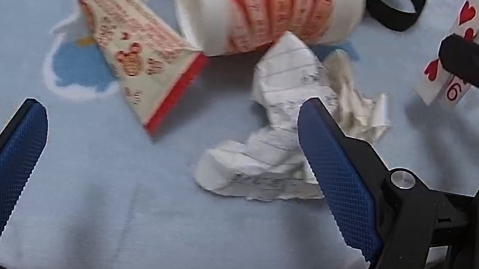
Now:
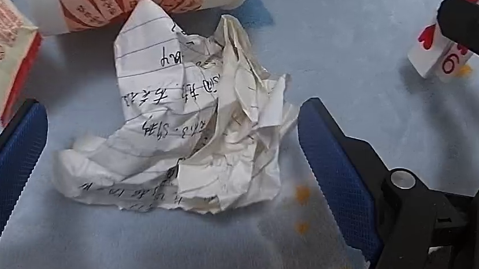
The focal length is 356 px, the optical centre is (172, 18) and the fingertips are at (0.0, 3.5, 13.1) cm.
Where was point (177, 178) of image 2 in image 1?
[303, 171]
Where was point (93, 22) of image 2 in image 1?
[243, 48]
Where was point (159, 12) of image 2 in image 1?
[300, 44]
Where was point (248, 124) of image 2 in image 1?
[358, 127]
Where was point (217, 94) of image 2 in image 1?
[337, 106]
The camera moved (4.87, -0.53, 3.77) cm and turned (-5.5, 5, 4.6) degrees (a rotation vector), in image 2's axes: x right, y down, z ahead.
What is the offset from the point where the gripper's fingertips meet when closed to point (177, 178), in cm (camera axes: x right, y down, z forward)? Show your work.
In image 1: (303, 171)
Lens distortion: too large to triangulate
Depth ≈ 11.3 cm
Right of the camera ≈ 0.2 cm
Down from the camera ≈ 5.5 cm
From the fingertips = (right, down, depth) - fingertips = (0.2, 5.5, 11.3) - (0.0, 3.5, 13.1) = (0.2, 2.0, -1.8) cm
If I closed now, would that point be between the fingertips? maybe
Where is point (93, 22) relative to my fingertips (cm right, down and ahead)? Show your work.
In image 1: (243, 48)
Lens distortion: small
With the camera's turn undone = (243, 48) rotated by (5.5, -5, -4.6) degrees = (212, 9)
Parallax in x = 212 - 93 = 119 px
Pixels from centre = 212 - 172 = 40 px
Depth = (focal length × move right - pixels from centre × move ahead) / parallax = (356 × 4.87 - 40 × 3.77) / 119 = (1733.72 - 150.8) / 119 = 1582.92 / 119 = 13.3 cm
Right of the camera = (x - centre x) × depth / focal length = (93 - 172) × 13.3 / 356 = -3.0 cm
Down from the camera = (y - centre y) × depth / focal length = (22 - 18) × 13.3 / 356 = 0.1 cm
From the fingertips = (right, down, depth) - fingertips = (-3.0, 0.1, 13.3) - (0.0, 3.5, 13.1) = (-3.0, -3.4, 0.2) cm
If I closed now, would that point be between the fingertips? no
